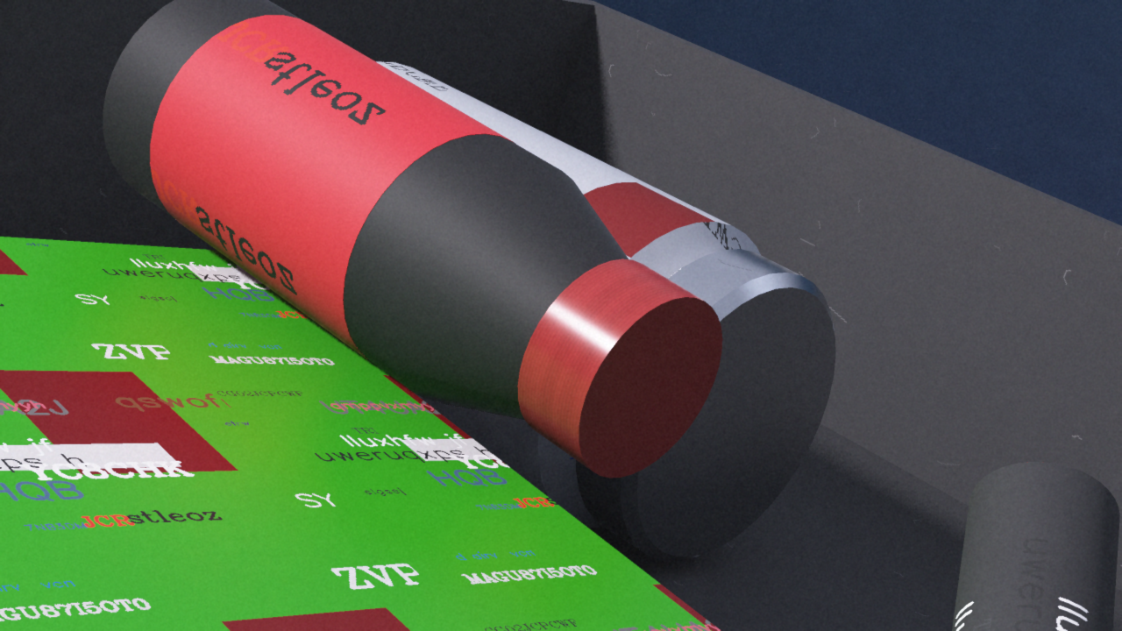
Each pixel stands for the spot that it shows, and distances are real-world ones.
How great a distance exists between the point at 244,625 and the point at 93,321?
89 millimetres

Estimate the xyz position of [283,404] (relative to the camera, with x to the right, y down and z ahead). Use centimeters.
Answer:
(-4.0, 1.3, 28.1)

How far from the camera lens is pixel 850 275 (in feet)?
1.518

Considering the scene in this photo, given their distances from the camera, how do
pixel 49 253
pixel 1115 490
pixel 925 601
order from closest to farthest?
1. pixel 49 253
2. pixel 925 601
3. pixel 1115 490

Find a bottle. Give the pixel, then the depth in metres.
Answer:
(408, 230), 0.290 metres

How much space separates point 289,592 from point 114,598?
0.022 meters

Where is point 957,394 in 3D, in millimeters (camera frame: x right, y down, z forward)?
(91, 18, 444)

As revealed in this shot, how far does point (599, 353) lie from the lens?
27.3 centimetres

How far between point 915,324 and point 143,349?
220mm

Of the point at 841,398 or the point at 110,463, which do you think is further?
the point at 841,398

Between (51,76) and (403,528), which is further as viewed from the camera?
(51,76)

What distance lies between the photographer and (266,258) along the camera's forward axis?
313 millimetres

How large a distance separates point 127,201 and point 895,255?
0.581 ft

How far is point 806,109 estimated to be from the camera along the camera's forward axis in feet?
1.542

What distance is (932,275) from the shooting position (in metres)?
0.448

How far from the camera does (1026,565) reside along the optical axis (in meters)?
0.224

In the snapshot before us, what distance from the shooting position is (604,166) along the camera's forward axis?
368mm

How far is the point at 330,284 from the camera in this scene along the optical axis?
0.985ft
